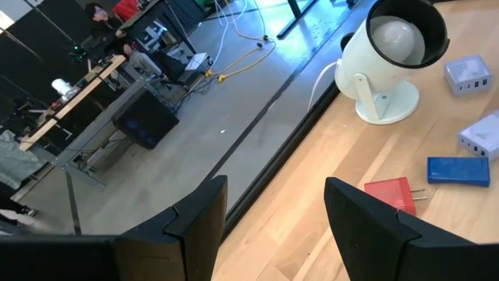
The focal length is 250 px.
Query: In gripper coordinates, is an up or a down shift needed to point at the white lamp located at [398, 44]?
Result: up
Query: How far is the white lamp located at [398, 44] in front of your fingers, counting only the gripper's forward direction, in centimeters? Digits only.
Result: 27.6
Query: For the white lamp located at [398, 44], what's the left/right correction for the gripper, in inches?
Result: right: 7.5
